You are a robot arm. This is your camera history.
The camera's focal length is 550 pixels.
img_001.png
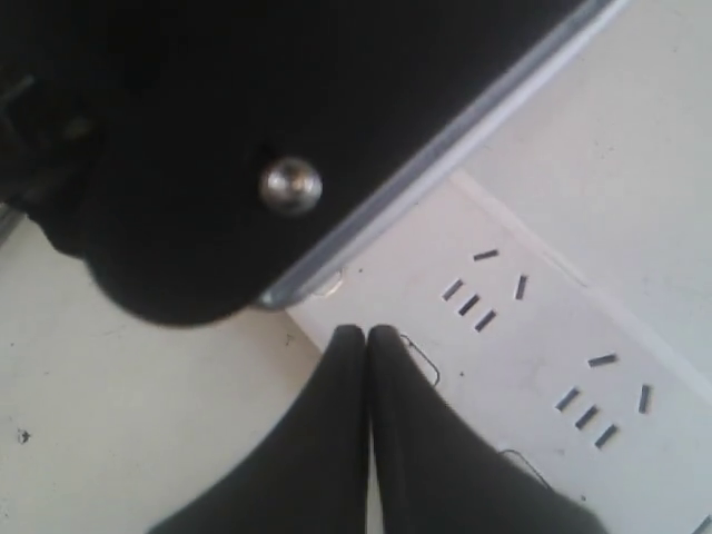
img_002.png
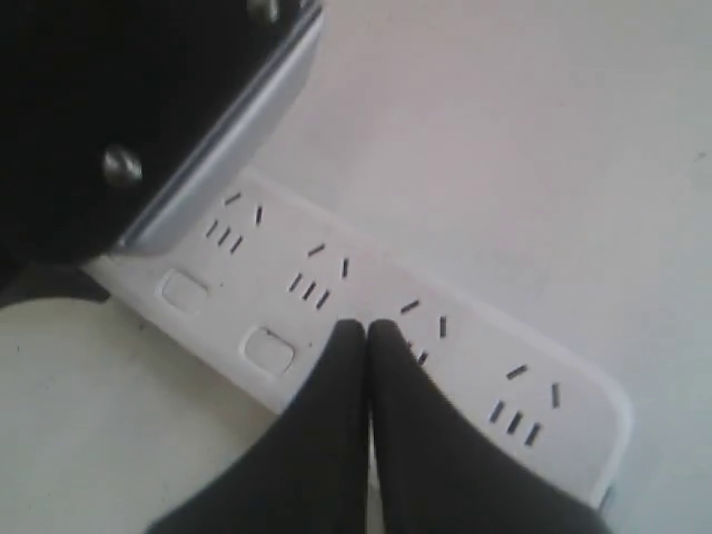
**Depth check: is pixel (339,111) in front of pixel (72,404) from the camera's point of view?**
no

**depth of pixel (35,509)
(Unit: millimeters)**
217 millimeters

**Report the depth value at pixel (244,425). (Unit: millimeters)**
218 millimeters

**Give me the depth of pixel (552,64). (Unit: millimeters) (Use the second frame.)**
269 millimeters

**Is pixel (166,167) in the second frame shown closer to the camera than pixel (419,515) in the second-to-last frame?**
no

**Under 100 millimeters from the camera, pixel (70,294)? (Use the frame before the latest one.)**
no

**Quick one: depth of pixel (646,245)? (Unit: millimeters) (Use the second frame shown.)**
227 millimeters

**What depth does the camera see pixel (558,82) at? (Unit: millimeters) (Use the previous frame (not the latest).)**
209 millimeters

